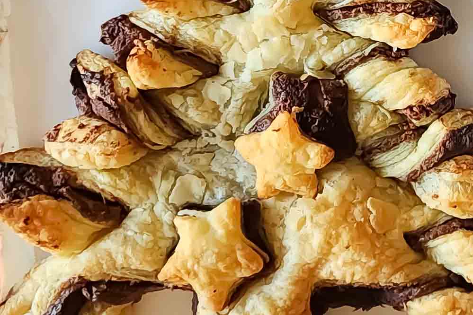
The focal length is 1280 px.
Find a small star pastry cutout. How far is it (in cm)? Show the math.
Pixel: (212, 254)
Edge pixels: (200, 305), (231, 197)
Size in the image = sqrt((231 - 200)^2 + (305 - 197)^2) = 112 px
True size: about 5.1 cm
Distance = focal length * true size / size in the image = 1280 * 5.1 / 112 = 58.3 cm
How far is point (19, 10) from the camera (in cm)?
63.6
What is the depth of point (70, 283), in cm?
59.4
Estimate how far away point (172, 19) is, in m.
0.591
